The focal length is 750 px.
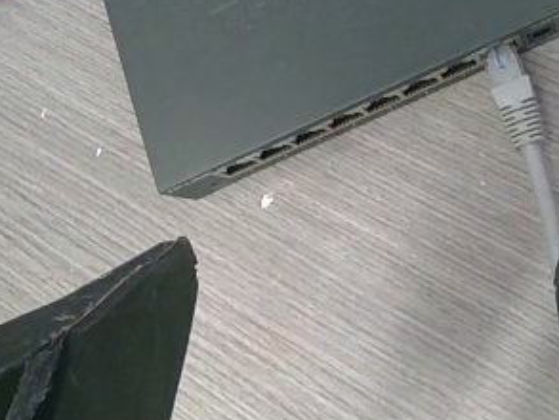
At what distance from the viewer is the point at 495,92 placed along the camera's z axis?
23.4 cm

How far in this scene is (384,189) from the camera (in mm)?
267

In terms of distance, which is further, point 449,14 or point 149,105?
point 149,105

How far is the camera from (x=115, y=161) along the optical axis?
0.32m

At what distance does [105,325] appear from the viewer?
11.0 centimetres

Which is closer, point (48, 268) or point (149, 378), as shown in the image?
point (149, 378)

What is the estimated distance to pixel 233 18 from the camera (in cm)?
26.9

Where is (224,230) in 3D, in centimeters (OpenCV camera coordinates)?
(-2.0, 0.7, 29.4)

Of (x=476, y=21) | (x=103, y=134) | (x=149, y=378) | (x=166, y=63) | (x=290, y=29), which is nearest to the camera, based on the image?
(x=149, y=378)

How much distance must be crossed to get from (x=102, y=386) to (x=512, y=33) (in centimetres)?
17.1

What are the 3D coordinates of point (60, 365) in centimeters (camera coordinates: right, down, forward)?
(-2.6, 1.9, 9.7)

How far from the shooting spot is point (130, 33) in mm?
287

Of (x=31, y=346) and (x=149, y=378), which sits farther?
(x=149, y=378)

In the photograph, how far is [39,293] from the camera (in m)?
0.33

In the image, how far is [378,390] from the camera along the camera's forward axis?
26.3 cm

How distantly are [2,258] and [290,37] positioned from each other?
0.17m

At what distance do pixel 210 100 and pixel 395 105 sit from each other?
0.216 ft

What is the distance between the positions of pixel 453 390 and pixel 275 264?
0.08 meters

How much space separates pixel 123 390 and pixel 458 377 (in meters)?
0.16

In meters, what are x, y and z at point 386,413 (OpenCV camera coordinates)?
(0.038, 0.071, 0.261)

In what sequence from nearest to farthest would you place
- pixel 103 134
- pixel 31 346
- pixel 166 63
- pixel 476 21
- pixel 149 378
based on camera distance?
pixel 31 346, pixel 149 378, pixel 476 21, pixel 166 63, pixel 103 134

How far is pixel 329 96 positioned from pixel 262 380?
108mm

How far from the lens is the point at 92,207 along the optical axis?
12.64 inches
